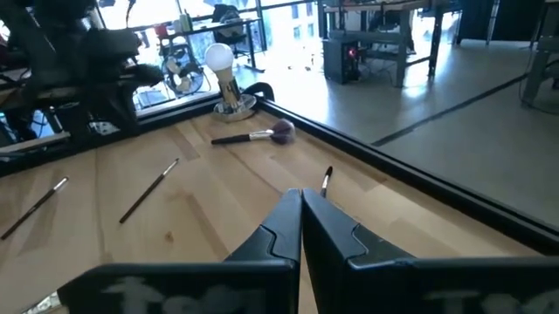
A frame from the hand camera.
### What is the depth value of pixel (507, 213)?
Pixel (507, 213) sits about 273 mm away.

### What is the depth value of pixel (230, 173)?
Pixel (230, 173) sits about 431 mm away.

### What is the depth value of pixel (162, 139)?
Pixel (162, 139) sits about 581 mm away.

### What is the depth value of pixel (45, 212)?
Pixel (45, 212) sits about 399 mm away.

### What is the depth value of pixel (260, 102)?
Pixel (260, 102) sits about 647 mm away.

